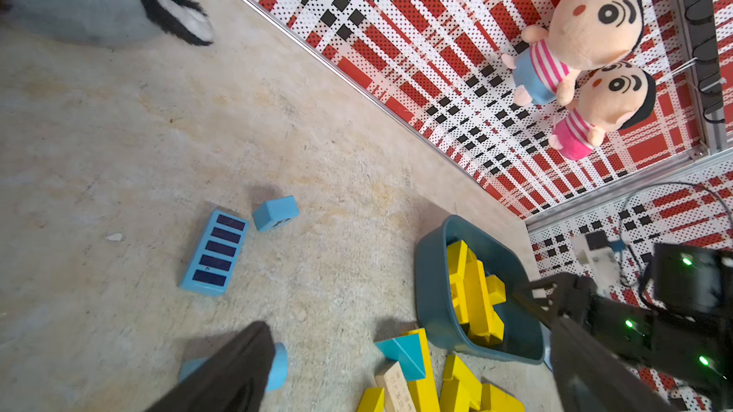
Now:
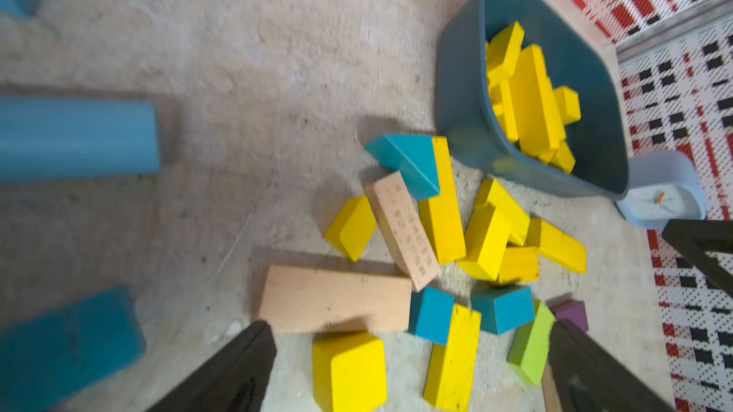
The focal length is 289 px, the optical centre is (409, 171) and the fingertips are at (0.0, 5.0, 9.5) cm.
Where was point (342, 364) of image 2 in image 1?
out of view
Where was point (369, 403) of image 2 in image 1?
out of view
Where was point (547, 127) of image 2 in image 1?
[486, 317]
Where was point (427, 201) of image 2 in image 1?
[415, 381]
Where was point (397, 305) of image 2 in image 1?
out of view
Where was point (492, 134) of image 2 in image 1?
[453, 328]
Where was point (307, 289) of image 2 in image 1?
out of view
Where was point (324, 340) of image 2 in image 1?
out of view
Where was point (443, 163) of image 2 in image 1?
[425, 351]
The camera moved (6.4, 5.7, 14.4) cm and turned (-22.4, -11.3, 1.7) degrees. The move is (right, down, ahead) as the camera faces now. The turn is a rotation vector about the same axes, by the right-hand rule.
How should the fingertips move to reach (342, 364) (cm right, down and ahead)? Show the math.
Match in image 1: out of view, so can't triangulate
Depth by eye ≈ 14.1 cm
Right of the camera ≈ -3.3 cm
Down from the camera ≈ 8.8 cm
From the fingertips = (right, down, depth) − fingertips = (-3.3, 8.8, 14.1) − (0.0, 5.0, 9.5) = (-3.3, 3.8, 4.6) cm
Between the fingers? no
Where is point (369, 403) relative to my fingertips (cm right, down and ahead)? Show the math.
Match in image 1: out of view, so can't triangulate
Depth by eye ≈ 14.4 cm
Right of the camera ≈ -2.0 cm
Down from the camera ≈ 10.8 cm
From the fingertips = (right, down, depth) − fingertips = (-2.0, 10.8, 14.4) − (0.0, 5.0, 9.5) = (-2.0, 5.8, 4.9) cm
Between the fingers? no
